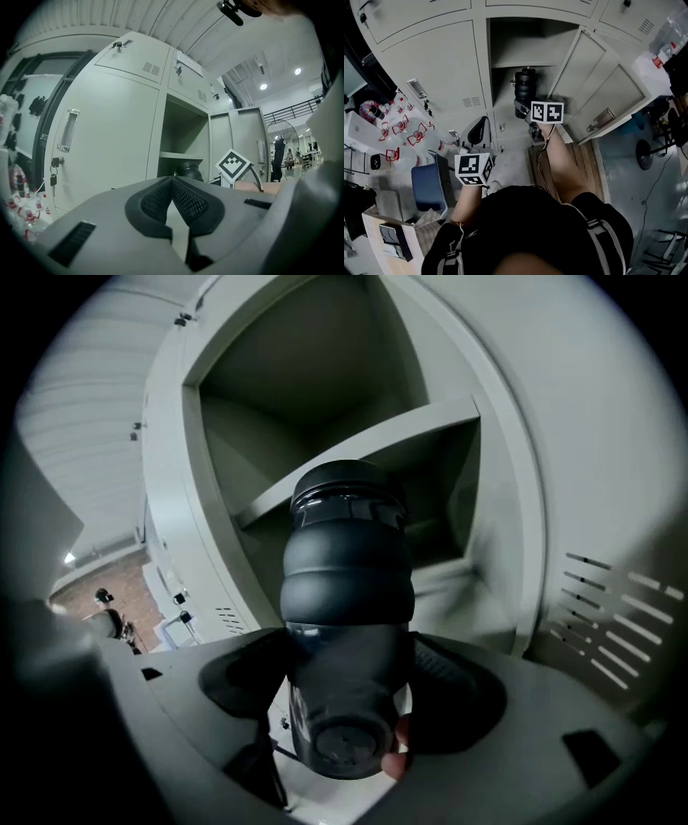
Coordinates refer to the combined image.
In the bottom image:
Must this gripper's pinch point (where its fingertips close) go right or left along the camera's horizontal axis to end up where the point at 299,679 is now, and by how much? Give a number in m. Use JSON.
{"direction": "left", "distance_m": 0.023}

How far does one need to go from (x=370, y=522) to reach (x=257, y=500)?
145 millimetres

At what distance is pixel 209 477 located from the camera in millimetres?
147

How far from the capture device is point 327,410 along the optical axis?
1.172 feet

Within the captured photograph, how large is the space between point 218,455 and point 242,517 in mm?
88

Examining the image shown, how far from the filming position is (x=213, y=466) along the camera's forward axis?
152 millimetres

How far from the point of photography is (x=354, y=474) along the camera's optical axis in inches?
3.90

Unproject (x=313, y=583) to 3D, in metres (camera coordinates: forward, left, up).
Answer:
(0.084, 0.018, -0.017)

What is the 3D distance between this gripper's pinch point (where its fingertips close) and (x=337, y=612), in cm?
3.7

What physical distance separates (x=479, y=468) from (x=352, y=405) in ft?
1.414

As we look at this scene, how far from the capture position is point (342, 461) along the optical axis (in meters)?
0.102

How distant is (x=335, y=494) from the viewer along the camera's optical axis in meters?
0.100

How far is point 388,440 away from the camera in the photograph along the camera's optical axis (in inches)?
4.39

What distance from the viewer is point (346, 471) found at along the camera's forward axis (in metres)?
0.099

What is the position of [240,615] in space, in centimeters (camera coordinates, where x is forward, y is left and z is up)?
(18.1, 13.6, -8.4)

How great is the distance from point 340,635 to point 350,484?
0.087 m

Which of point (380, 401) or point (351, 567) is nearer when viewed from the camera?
point (351, 567)

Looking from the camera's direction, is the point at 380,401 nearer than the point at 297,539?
No

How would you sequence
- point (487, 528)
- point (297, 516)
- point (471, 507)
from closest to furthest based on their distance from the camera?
1. point (297, 516)
2. point (487, 528)
3. point (471, 507)

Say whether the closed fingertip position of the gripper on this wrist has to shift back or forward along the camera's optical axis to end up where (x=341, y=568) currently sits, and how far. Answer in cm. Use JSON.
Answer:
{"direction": "back", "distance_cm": 2.2}

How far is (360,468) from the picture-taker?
10.0cm

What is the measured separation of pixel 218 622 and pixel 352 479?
0.319 metres

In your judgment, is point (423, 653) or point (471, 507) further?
point (471, 507)

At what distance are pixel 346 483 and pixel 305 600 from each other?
7.4 cm

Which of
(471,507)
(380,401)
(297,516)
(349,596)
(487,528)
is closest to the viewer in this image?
(349,596)

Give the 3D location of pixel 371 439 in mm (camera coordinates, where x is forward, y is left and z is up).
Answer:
(114, -19, 88)

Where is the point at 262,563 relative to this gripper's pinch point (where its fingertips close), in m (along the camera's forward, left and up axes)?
(0.104, 0.109, 0.035)
